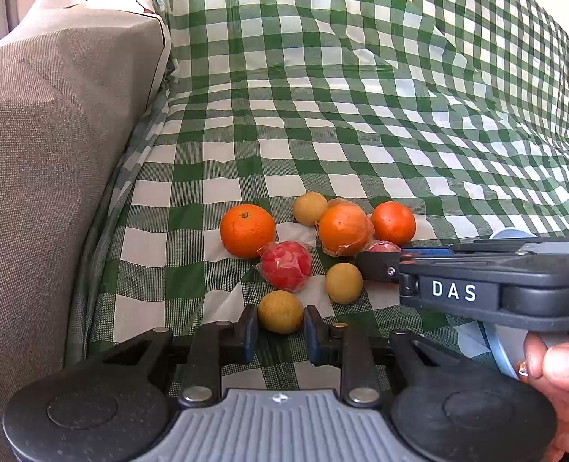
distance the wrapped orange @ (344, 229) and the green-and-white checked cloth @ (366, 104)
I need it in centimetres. 29.6
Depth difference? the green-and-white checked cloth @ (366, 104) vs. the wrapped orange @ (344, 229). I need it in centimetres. 20.6
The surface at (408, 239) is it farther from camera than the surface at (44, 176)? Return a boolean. True
